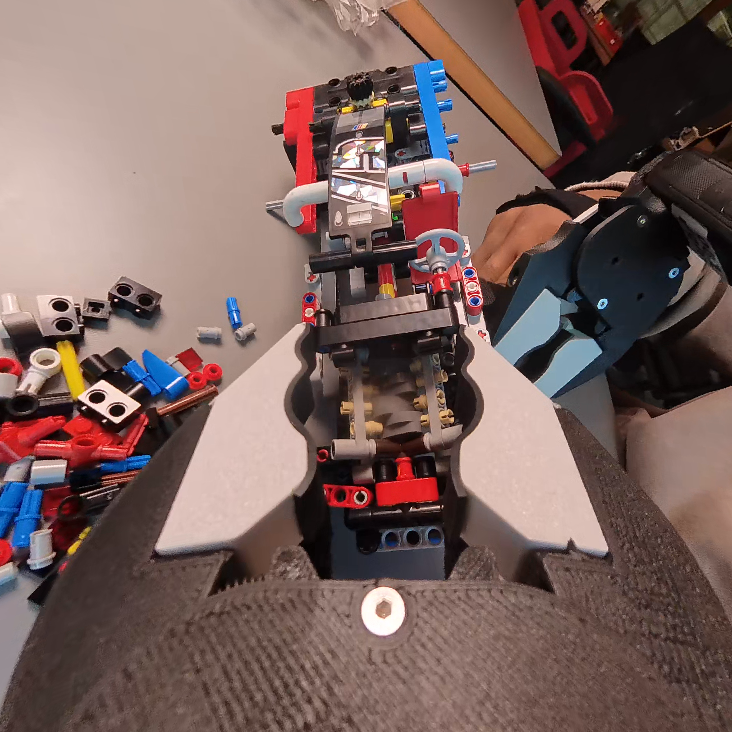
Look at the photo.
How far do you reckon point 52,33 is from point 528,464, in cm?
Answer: 28.8
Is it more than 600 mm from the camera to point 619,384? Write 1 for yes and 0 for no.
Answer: 0
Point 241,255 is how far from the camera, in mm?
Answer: 199
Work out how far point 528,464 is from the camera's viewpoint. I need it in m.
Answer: 0.075
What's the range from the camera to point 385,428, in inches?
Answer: 5.5
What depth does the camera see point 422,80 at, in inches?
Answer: 7.2
